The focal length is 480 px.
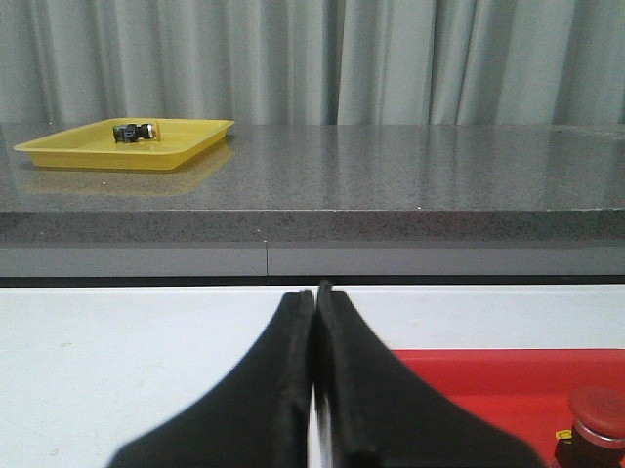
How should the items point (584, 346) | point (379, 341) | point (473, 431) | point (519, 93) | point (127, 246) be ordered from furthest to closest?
1. point (519, 93)
2. point (127, 246)
3. point (584, 346)
4. point (379, 341)
5. point (473, 431)

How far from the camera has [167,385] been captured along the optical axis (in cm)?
40.7

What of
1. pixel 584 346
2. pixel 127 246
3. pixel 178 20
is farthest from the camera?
pixel 178 20

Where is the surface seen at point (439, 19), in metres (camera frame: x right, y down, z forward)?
(0.278, -0.424, 1.060)

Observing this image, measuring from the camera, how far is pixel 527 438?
13.65 inches

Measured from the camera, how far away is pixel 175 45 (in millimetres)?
1083

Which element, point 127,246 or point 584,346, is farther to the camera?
point 127,246

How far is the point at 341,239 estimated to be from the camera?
21.74 inches

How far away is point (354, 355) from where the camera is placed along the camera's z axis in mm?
86

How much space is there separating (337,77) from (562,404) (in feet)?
2.834

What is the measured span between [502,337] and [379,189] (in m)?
0.233

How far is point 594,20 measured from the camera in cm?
110.0

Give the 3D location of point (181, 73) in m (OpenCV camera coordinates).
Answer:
(-0.302, -0.318, 1.099)

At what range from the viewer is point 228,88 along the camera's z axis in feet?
3.687

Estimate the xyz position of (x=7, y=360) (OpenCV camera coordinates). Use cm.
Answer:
(-28.0, 13.6, 44.2)

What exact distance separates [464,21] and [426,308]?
76.1 cm

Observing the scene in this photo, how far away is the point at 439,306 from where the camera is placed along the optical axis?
527mm

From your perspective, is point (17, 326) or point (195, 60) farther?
point (195, 60)

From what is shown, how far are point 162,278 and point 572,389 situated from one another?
443mm

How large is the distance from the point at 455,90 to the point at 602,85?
356mm

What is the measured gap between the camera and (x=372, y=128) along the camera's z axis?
107.8 cm

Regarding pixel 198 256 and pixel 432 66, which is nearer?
pixel 198 256

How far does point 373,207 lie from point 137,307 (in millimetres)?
286
